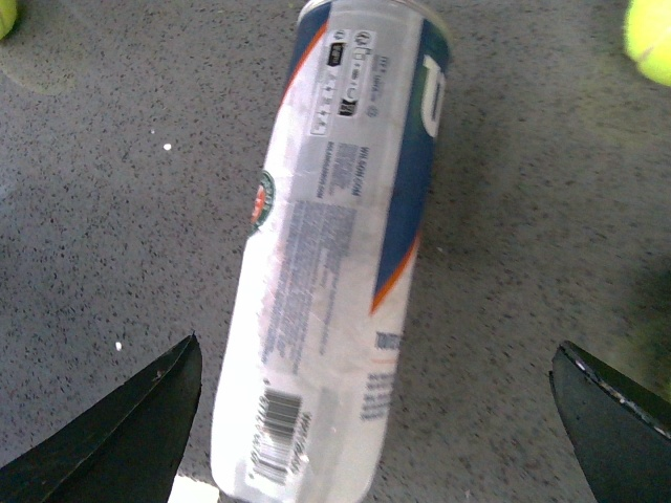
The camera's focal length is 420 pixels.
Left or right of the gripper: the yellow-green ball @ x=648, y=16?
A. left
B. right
B
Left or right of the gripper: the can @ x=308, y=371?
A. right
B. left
B
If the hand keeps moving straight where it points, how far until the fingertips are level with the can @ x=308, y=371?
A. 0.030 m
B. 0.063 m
A
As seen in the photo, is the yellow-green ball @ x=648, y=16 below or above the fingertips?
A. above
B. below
A
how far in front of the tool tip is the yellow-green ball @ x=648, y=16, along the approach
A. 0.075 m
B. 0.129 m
B
